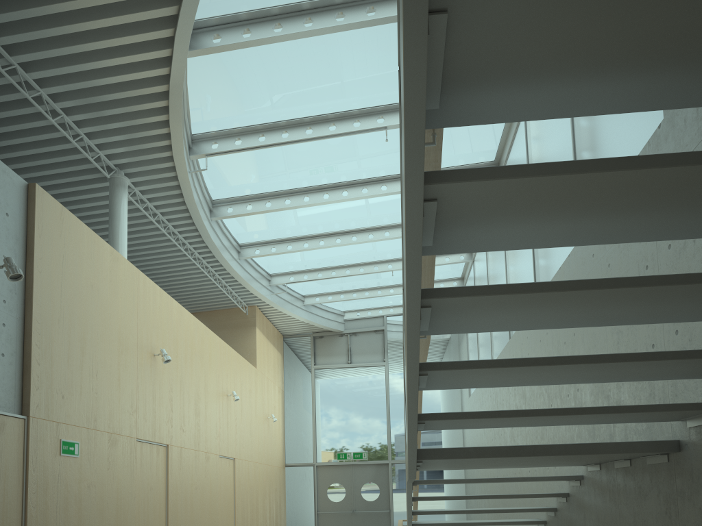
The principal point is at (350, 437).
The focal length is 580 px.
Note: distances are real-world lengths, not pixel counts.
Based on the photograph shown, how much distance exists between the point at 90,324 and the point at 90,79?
227cm

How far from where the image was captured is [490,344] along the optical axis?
10.3m

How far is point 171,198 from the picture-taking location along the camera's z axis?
7.87 meters

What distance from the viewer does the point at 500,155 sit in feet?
27.8

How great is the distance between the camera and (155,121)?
20.3 ft

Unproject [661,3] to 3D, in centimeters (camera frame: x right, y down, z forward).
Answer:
(64, -89, 120)

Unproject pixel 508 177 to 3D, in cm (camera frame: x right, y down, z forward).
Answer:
(42, -70, 157)

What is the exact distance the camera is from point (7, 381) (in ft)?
15.5

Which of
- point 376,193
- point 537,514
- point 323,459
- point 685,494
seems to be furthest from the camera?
point 323,459

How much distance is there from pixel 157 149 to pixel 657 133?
5.46 meters

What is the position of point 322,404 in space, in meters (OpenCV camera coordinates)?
(-0.76, -0.88, 15.60)

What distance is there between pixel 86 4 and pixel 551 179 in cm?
490

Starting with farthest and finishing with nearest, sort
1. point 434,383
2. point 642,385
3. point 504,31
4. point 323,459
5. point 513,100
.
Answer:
point 323,459, point 642,385, point 434,383, point 513,100, point 504,31

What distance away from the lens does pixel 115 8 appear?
4788 millimetres

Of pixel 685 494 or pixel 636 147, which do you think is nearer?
pixel 685 494

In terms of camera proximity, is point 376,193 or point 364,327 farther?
point 364,327

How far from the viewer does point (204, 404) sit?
30.5 ft

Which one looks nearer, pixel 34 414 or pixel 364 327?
pixel 34 414

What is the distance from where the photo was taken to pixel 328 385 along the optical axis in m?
15.6

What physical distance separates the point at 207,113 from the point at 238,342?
6.28 m

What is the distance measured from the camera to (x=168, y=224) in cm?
858

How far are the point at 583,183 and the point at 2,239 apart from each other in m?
4.78

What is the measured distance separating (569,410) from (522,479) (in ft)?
7.84
